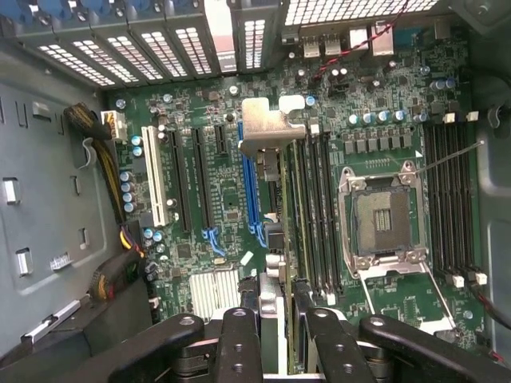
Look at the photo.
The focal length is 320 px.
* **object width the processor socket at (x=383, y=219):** 7.6 centimetres
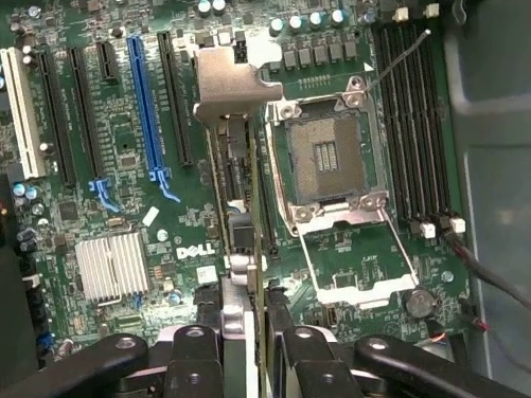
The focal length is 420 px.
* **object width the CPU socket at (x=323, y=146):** 7.8 centimetres
